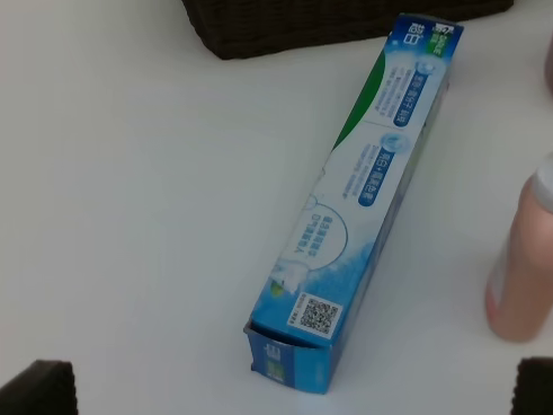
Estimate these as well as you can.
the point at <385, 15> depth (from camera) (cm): 49.0
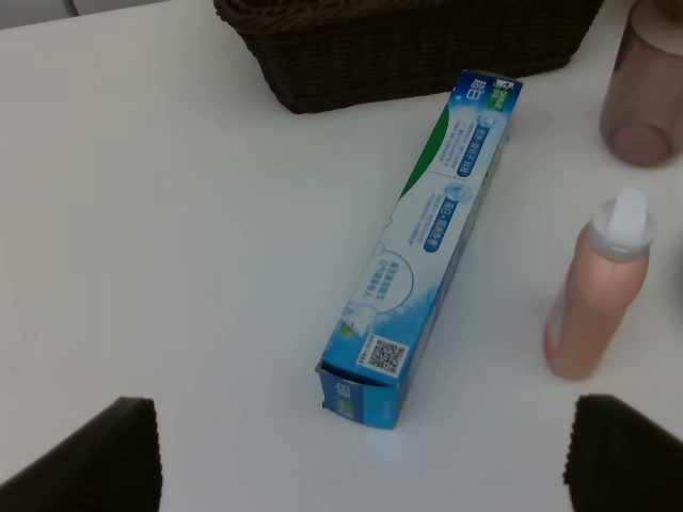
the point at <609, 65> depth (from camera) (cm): 51.5
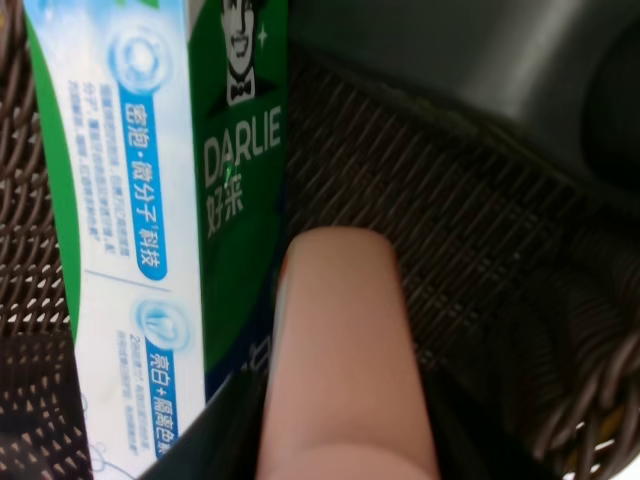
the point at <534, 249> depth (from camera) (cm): 21.1
